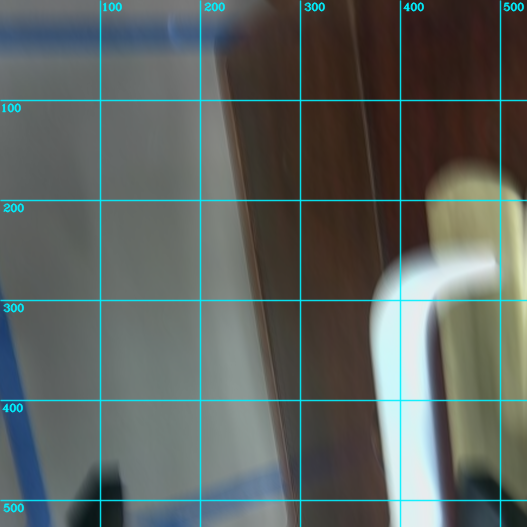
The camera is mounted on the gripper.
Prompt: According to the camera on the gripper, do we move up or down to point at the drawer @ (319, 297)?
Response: up

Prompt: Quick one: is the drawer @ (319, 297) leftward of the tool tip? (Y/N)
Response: N

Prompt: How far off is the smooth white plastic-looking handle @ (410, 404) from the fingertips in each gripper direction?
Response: right by 3 centimeters; up by 3 centimeters; back by 2 centimeters

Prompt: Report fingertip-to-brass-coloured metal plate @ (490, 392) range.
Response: 6 centimeters

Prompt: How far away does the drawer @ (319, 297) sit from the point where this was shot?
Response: 23 centimeters

